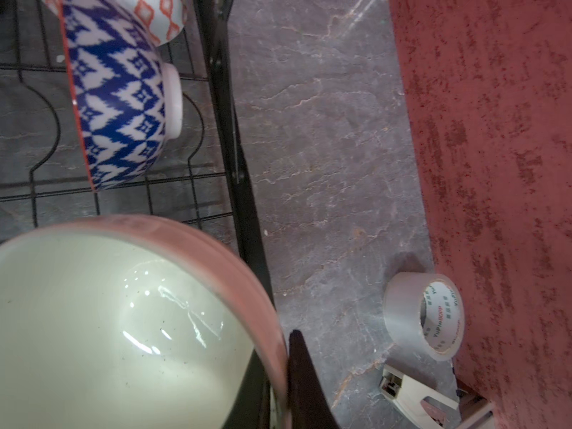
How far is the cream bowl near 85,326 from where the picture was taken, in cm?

approximately 10.1 centimeters

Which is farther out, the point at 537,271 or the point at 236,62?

the point at 537,271

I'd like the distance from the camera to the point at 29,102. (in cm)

approximately 18.1 centimeters

